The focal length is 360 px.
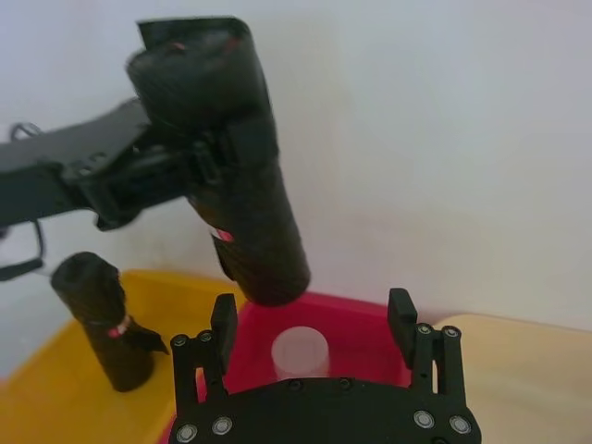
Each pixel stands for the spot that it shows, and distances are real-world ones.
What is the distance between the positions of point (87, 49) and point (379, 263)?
345 millimetres

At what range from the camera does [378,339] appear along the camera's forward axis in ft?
1.258

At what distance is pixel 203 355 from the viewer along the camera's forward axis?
13.6cm

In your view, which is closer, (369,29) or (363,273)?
(369,29)

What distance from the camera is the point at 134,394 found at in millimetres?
395

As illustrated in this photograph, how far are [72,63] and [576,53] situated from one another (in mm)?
413

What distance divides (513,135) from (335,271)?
20.8cm

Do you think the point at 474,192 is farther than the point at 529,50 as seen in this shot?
Yes

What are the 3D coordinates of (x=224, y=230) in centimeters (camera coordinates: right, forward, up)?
(-3.7, 18.1, -0.4)

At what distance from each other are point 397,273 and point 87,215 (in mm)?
400

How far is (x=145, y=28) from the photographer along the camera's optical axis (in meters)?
0.153

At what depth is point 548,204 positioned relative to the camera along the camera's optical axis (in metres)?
0.272

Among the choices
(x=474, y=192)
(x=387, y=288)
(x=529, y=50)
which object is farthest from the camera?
(x=387, y=288)

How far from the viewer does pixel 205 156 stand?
5.51 inches

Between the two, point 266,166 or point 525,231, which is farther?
point 525,231

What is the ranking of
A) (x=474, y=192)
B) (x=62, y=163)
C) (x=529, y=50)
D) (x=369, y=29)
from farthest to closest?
(x=474, y=192) → (x=369, y=29) → (x=529, y=50) → (x=62, y=163)

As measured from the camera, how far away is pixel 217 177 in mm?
147

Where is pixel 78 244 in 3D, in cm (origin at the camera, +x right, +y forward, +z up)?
(-31.8, 52.2, -3.2)

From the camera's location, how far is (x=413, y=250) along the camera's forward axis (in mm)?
340

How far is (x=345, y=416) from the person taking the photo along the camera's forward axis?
0.098 meters

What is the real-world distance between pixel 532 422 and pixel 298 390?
1.120 feet

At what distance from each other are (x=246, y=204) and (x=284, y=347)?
0.202 metres

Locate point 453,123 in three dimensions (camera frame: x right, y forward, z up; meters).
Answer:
(0.114, 0.265, 0.072)
